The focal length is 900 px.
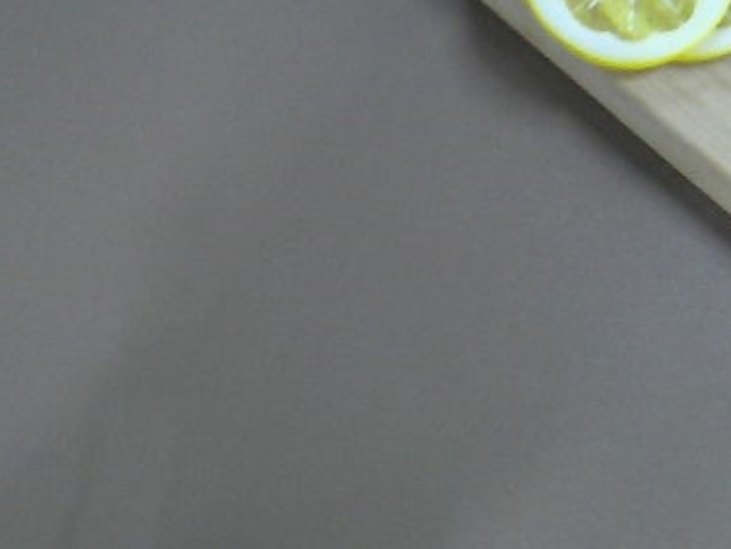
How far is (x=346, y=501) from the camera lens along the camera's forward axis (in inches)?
10.06

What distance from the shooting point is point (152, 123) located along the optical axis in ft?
0.906

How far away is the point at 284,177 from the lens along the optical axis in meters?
0.272

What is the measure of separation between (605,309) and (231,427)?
11.5 centimetres

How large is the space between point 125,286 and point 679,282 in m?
0.164

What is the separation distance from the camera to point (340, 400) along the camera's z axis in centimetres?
26.1

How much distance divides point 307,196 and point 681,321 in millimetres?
116

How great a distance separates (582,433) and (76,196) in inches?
6.53

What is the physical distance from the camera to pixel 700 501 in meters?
0.253

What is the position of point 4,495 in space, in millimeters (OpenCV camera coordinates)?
(-105, 64, 258)

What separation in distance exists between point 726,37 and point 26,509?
238 millimetres

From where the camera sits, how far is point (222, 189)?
0.272m

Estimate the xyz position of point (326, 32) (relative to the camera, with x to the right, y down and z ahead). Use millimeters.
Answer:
(-12, -74, 280)

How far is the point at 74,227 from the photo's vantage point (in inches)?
10.68

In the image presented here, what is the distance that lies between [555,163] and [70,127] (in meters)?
0.147

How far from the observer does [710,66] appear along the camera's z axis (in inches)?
10.08

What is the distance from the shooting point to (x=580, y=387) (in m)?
0.260

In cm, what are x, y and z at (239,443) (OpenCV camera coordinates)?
(-3.7, 4.9, 25.9)
